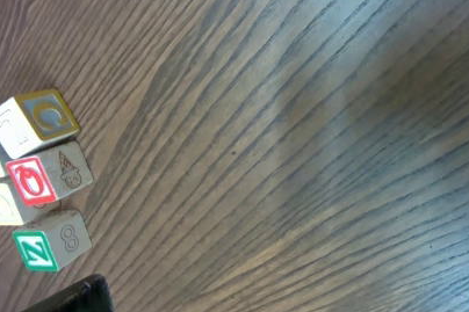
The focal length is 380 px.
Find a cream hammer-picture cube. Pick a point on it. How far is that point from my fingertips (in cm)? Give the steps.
Where the fingertips would meet: at (289, 296), depth ~ 9.5 cm
Cream hammer-picture cube: at (31, 121), depth ~ 21.3 cm
Ahead = object depth - fingertip depth = 21.3 - 9.5 = 11.8 cm
Right of the fingertips ~ -14.7 cm
Down from the fingertips ~ -5.6 cm
Total distance = sqrt(ahead**2 + right**2 + down**2) = sqrt(11.8**2 + (-14.7)**2 + (-5.6)**2) = 19.7 cm
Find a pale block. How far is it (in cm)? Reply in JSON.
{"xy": [52, 239], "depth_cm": 24.9}
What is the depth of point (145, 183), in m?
0.240
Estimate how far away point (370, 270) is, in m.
0.214
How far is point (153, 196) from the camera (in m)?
0.241
